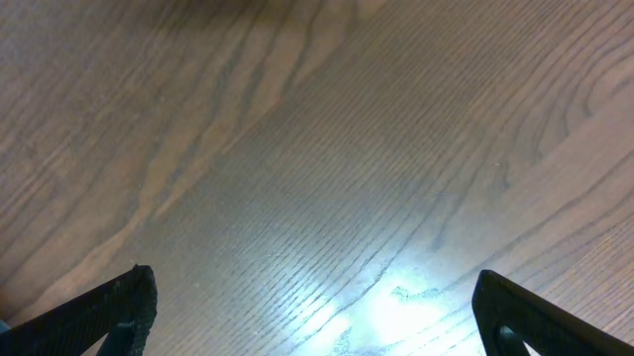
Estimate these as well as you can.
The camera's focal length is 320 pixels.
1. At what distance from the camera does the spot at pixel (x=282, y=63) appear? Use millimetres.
241 mm.
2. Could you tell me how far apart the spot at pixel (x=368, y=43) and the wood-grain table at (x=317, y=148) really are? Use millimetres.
88 mm.
